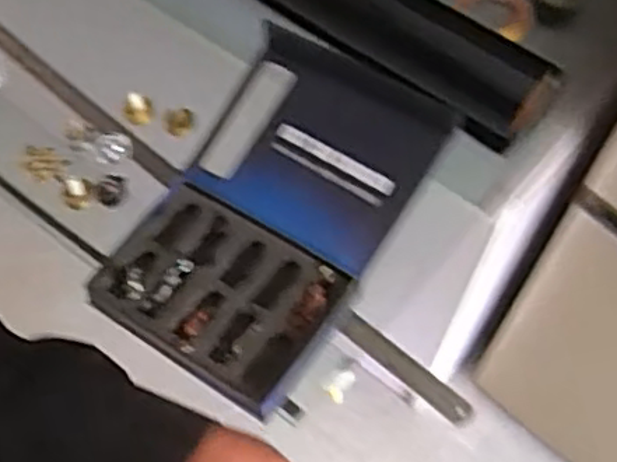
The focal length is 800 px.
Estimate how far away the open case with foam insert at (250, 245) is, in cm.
86.8
